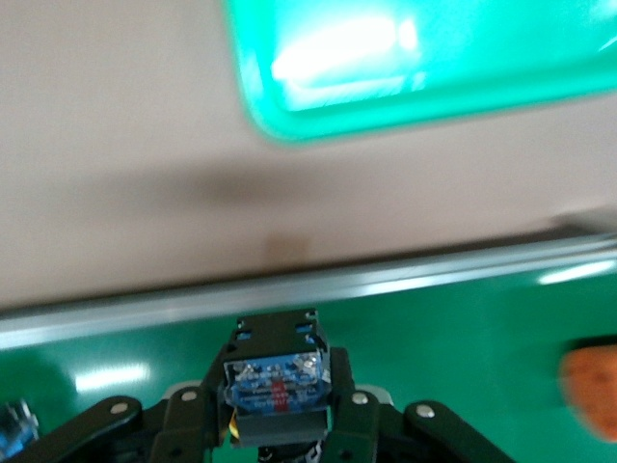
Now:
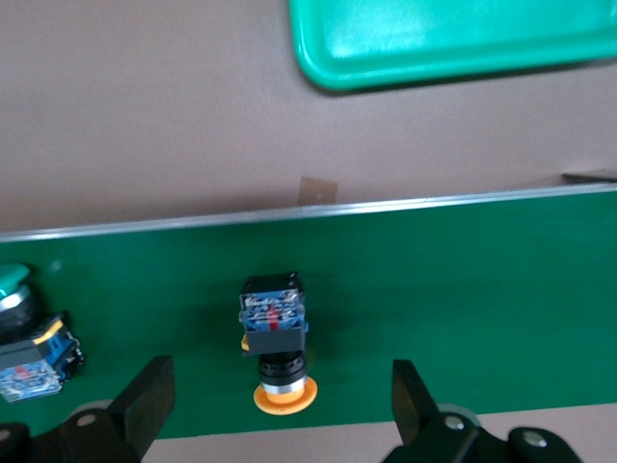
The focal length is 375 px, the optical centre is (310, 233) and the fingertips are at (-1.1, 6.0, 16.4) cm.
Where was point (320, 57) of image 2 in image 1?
[273, 109]
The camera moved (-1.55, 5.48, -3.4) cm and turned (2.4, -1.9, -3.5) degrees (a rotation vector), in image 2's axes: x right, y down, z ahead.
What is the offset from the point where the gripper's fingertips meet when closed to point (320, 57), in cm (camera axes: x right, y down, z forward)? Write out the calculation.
Same point in image 1: (273, 109)
Lens distortion: small
With the camera's turn undone = (273, 109) rotated by (-2.4, 1.9, 3.5) degrees = (293, 125)
Disparity in y = 125 - 57 = 68 px
Pixels from centre = 125 - 233 = -108 px
Depth = (focal length * move down - pixels from centre * move ahead) / disparity = (375 * 5.48 - (-108) * (-3.4)) / 68 = (2055 - 367.2) / 68 = 1687.8 / 68 = 24.8 cm
Right of the camera = (x - centre x) * depth / focal length = (320 - 310) * 24.8 / 375 = 0.7 cm
Down from the camera = (y - centre y) * depth / focal length = (57 - 233) * 24.8 / 375 = -11.6 cm
Offset = (right, down, depth) - fingertips = (0.7, -11.6, 24.8) - (-1.1, 6.0, 16.4) = (1.8, -17.6, 8.4) cm
If I closed now, would that point be between the fingertips? no
